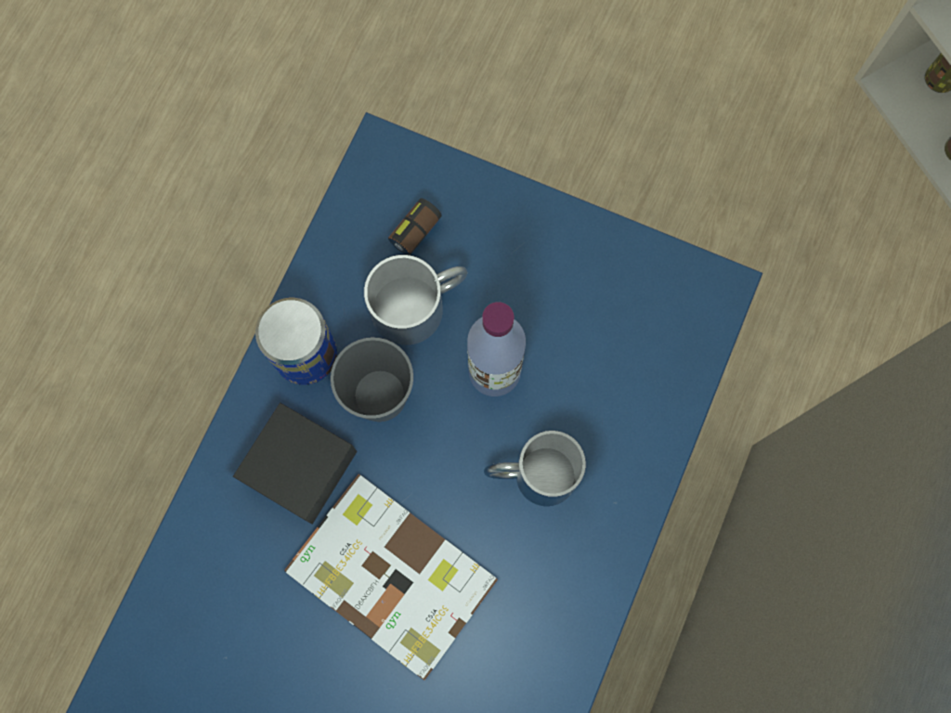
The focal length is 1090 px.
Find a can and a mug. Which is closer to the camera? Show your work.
Can: pixel (296, 341), depth ≈ 115.3 cm
Mug: pixel (408, 298), depth ≈ 127.4 cm
Depths: 115.3 < 127.4
Answer: can
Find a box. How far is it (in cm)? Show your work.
Location: (295, 463)
Opposite edges: (256, 439), (335, 486)
Size in pixels = √((335 − 256)² + (486 − 439)²) = 92 px
Actual size ≈ 10.0 cm
Distance = focal length × actual size / size in pixels = 1090 × 10.0 / 92 = 118.5 cm
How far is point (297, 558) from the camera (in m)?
1.190
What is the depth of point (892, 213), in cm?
221.0
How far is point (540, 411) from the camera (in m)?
1.246
